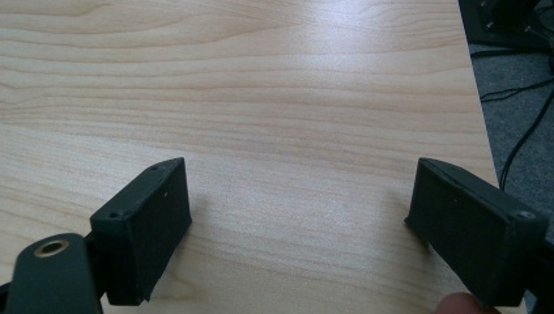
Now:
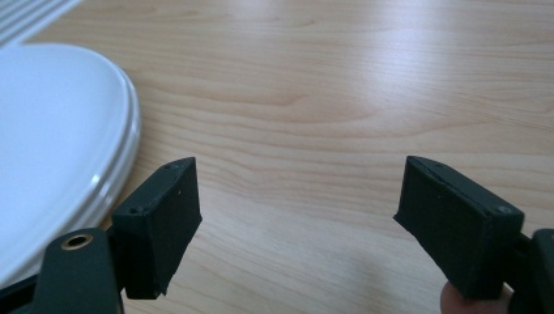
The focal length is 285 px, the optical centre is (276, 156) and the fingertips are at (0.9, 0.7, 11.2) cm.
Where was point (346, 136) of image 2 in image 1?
[141, 45]
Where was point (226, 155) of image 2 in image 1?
out of view
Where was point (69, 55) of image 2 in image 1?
out of view
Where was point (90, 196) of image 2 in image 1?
out of view
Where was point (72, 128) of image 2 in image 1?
out of view
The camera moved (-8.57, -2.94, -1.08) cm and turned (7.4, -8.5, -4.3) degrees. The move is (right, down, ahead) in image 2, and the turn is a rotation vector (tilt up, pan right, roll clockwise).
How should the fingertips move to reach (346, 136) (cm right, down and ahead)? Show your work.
Match in image 1: (141, 45)
Lens distortion: small
Without the rotation = (141, 45) rotated by (-7.4, 8.5, 4.3) degrees = (200, 83)
Disparity in x = 200 - 346 = -146 px
Pixels from centre = 200 - 276 = -76 px
Depth = (focal length * move right - pixels from centre * move ahead) / disparity = (285 * (-8.57) - (-76) * (-1.08)) / (-146) = (-2442.45 - 82.08) / (-146) = -2524.53 / (-146) = 17.3 cm
Right of the camera = (x - centre x) * depth / focal length = (346 - 276) * 17.3 / 285 = 4.2 cm
Down from the camera = (y - centre y) * depth / focal length = (136 - 156) * 17.3 / 285 = -1.2 cm
From the fingertips = (right, down, depth) - fingertips = (4.2, -1.2, 17.3) - (0.9, 0.7, 11.2) = (3.3, -1.9, 6.1) cm
Would the fingertips close on that exact spot? no
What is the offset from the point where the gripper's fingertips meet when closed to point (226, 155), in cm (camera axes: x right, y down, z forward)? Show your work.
Match in image 1: out of view, so can't triangulate
Estimated depth: about 17.0 cm
Right of the camera = (x - centre x) * depth / focal length = (226 - 276) * 17.0 / 285 = -3.0 cm
Down from the camera = (y - centre y) * depth / focal length = (155 - 156) * 17.0 / 285 = -0.1 cm
From the fingertips = (right, down, depth) - fingertips = (-3.0, -0.1, 17.0) - (0.9, 0.7, 11.2) = (-3.9, -0.8, 5.8) cm
Would the fingertips close on that exact spot? no
